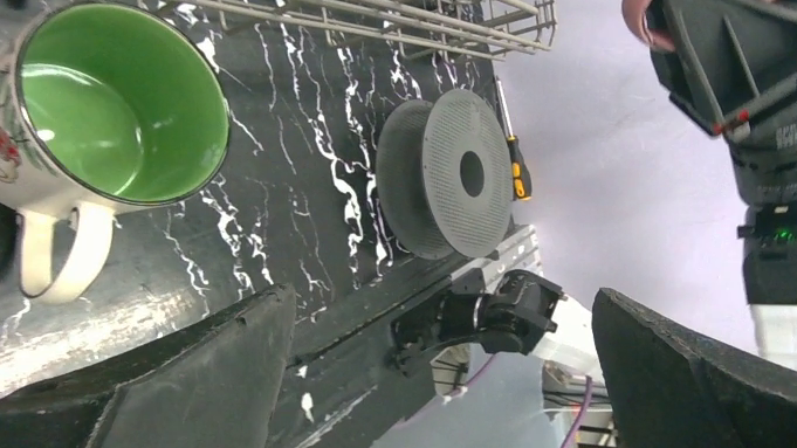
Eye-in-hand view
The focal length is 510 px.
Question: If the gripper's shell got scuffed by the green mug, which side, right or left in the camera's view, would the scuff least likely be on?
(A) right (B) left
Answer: A

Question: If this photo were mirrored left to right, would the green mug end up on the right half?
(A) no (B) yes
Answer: B

